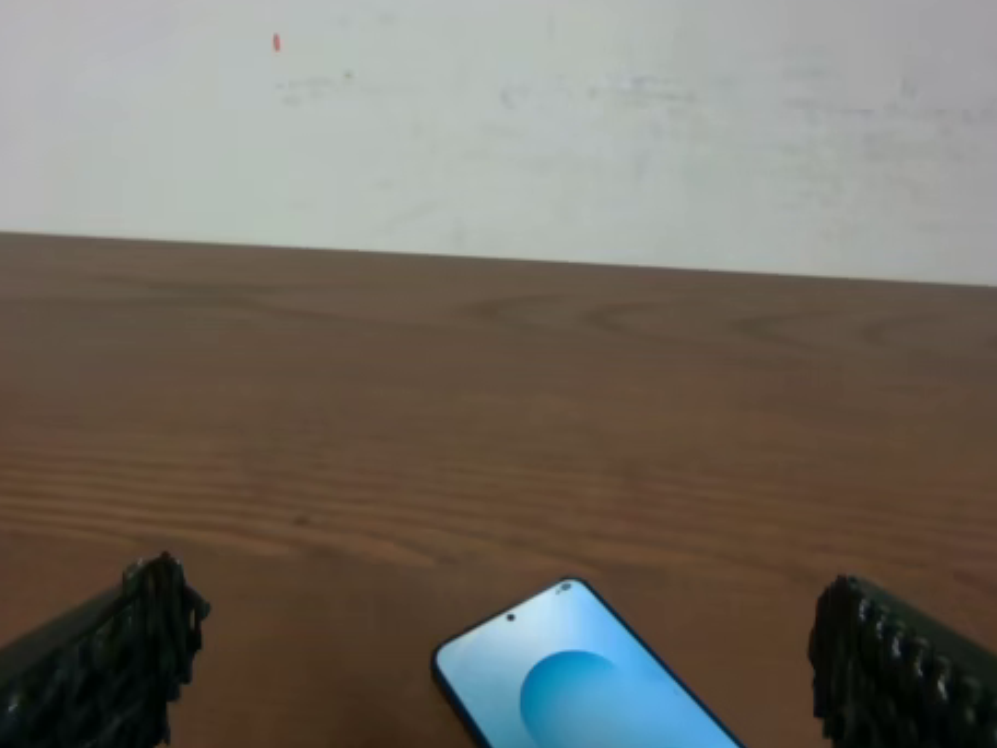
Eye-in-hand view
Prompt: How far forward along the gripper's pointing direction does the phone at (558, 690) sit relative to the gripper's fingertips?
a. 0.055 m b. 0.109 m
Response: b. 0.109 m

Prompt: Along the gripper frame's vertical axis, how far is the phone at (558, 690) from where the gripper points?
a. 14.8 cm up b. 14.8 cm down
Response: b. 14.8 cm down

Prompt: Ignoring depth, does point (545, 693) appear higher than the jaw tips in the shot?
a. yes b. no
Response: b. no

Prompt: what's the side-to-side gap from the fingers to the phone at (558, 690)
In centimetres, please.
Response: 2.0 cm right

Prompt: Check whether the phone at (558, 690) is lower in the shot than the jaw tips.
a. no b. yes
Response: b. yes

